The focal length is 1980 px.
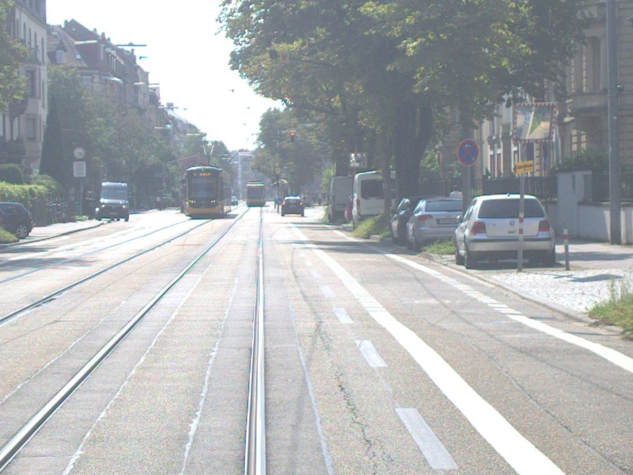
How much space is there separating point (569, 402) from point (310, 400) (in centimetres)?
189

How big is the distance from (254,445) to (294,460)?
0.55m

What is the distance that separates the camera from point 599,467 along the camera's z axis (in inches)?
448

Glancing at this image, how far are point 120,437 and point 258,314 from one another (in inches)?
453

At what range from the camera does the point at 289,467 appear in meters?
11.1

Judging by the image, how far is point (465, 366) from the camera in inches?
675

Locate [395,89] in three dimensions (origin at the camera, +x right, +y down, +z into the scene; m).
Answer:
(2.66, -4.94, 66.56)

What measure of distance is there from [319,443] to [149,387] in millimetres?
3583

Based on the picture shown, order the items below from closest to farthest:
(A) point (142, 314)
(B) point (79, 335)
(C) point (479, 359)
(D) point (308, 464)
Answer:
(D) point (308, 464), (C) point (479, 359), (B) point (79, 335), (A) point (142, 314)

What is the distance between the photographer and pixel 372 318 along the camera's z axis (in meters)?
23.4

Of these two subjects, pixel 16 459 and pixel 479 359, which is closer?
pixel 16 459

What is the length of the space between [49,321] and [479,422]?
10.4m

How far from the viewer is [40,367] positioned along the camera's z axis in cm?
1711

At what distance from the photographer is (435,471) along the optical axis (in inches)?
433

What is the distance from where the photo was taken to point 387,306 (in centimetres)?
2607

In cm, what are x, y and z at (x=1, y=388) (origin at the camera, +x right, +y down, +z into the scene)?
(-247, 118, 1542)

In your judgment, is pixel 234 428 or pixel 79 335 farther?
pixel 79 335

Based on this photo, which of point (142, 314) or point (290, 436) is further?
point (142, 314)

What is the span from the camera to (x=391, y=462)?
37.3 feet

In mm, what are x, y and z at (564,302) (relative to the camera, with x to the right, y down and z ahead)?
(3462, 908, 27785)

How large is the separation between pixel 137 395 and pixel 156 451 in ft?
9.74

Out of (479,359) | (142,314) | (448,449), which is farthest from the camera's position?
(142,314)

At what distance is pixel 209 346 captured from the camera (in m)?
19.3
